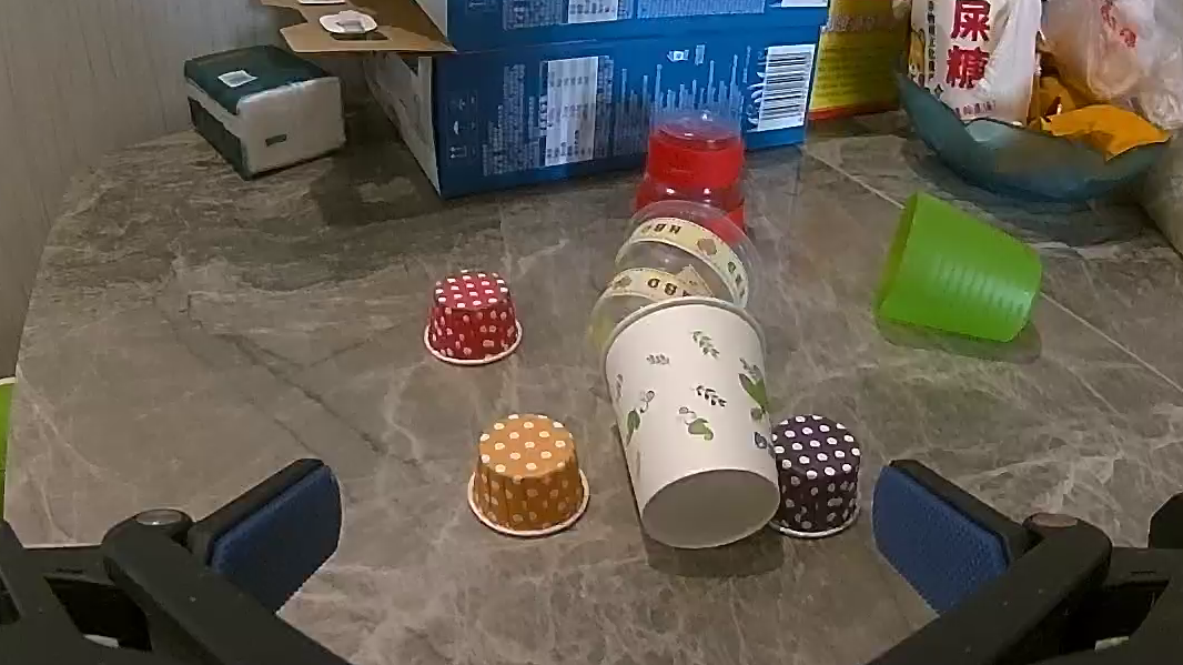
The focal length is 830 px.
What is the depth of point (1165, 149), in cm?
52.2
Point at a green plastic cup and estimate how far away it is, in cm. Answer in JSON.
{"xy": [952, 274], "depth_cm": 40.6}
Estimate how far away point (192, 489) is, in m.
0.315
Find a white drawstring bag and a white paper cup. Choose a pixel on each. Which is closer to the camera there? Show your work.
White drawstring bag: at (978, 9), depth ≈ 53.7 cm
White paper cup: at (681, 364), depth ≈ 31.0 cm
Comparison: 31.0 < 53.7
Answer: white paper cup
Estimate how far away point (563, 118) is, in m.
0.555
